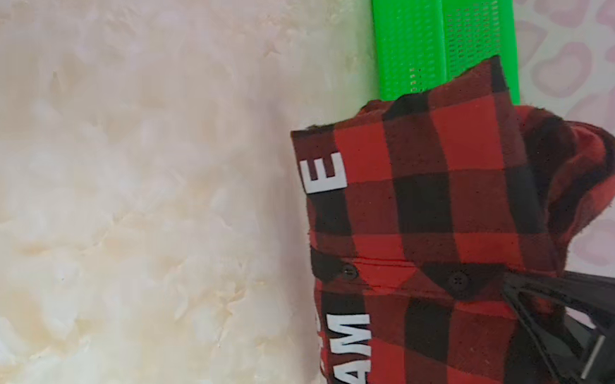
Camera distance of the surface at (490, 368) (centimeters)?
=> Looks like 31.3 centimetres.
What's the length of the vector from the surface at (330, 256) to the surface at (80, 211) (centimeters)?
=> Somewhere around 19.7 centimetres.
Tell me how far into the scene the surface at (190, 192) sits, measured from the camera. Report lengths in centimeters.
=> About 38.4 centimetres from the camera.
Give the depth of the surface at (248, 287) relative to the camera. Report lengths in centimeters.
=> About 42.3 centimetres from the camera.
Say which is nearer to the lens: the surface at (453, 176) or the surface at (330, 256).
=> Pretty sure it's the surface at (453, 176).
Find the depth of the surface at (80, 211). Report lengths in centimeters.
=> Maybe 30.6 centimetres.
How much distance separates the camera from the surface at (99, 230) (centimeters)?
=> About 31.5 centimetres.
What's the 3D distance the surface at (99, 230) to the surface at (490, 368) (centimeters)?
=> The distance is about 27.5 centimetres.
